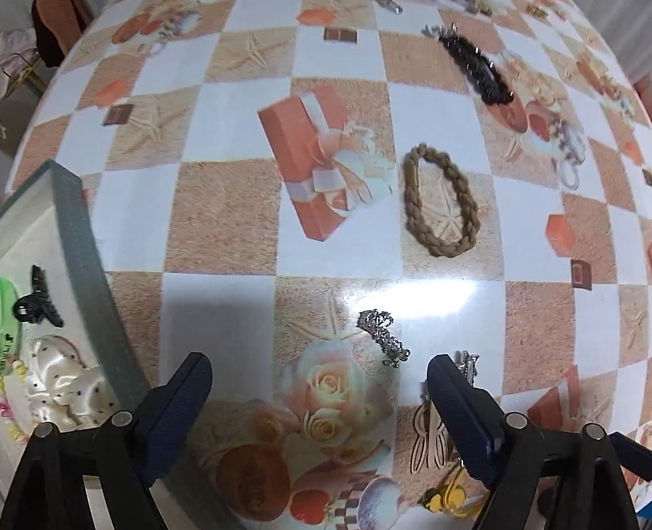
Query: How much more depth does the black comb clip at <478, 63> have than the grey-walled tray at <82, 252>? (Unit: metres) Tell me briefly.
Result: 0.046 metres behind.
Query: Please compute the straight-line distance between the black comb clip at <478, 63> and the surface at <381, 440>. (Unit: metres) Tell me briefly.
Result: Around 0.265 metres.
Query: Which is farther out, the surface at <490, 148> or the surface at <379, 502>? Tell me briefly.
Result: The surface at <490, 148> is more distant.
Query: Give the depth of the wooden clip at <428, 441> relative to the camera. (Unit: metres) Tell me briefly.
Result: It's roughly 0.138 metres from the lens.
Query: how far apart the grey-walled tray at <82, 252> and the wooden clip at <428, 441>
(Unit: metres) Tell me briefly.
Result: ~0.217 metres
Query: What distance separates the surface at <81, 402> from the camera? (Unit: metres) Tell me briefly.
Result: I'd estimate 0.103 metres.
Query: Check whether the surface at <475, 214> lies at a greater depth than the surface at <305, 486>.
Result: Yes.
